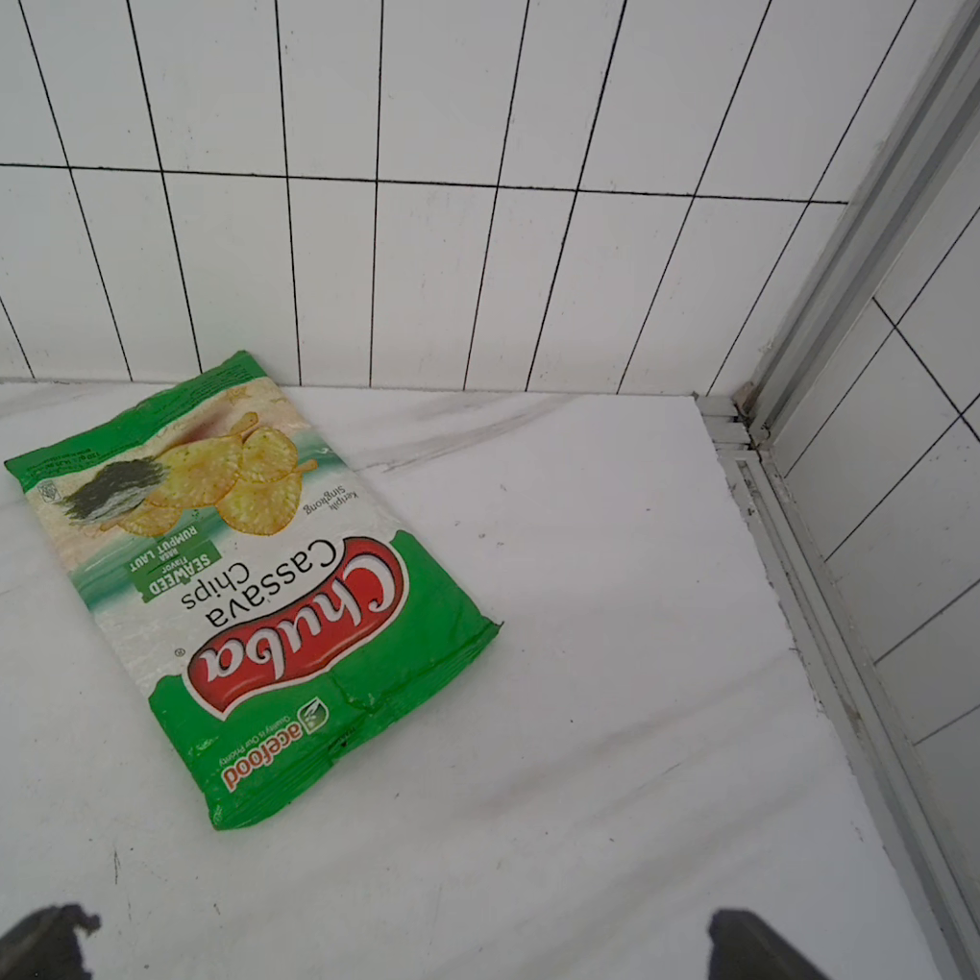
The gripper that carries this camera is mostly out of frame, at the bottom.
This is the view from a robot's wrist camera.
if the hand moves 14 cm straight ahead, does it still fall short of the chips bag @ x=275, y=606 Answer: yes
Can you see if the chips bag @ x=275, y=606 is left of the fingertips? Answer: yes
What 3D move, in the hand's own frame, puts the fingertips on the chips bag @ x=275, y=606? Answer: 7.4 cm to the left; 9.4 cm down; 26.4 cm forward
